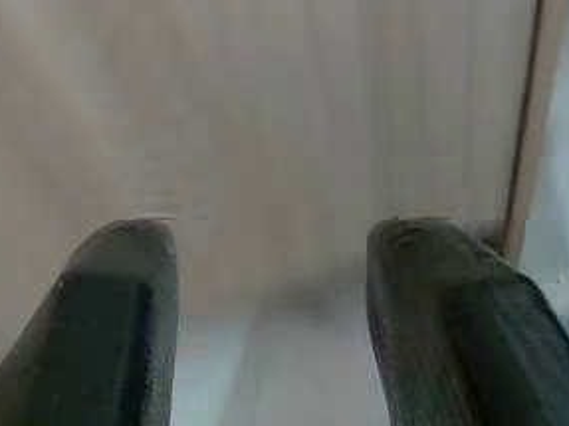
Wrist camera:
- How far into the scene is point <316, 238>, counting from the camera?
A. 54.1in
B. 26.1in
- B
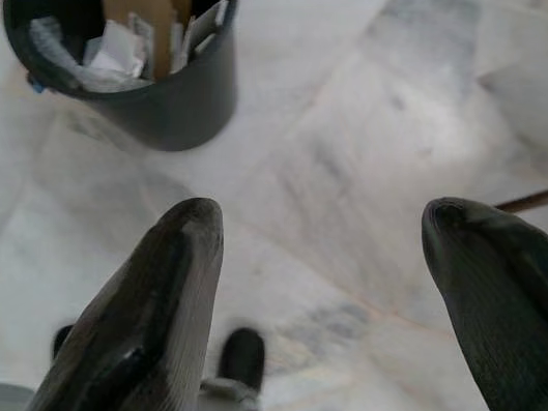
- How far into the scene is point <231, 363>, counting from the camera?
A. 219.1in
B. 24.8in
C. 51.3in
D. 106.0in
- B
